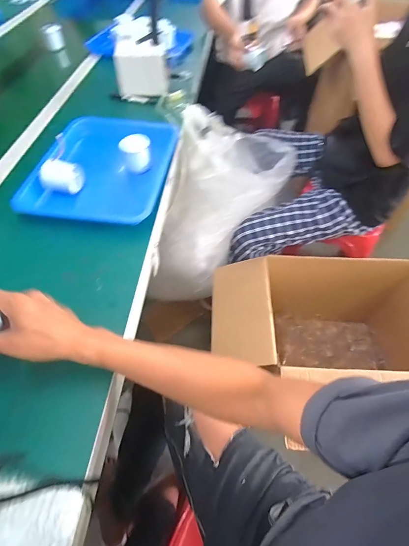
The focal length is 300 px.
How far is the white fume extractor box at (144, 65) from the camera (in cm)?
82.9
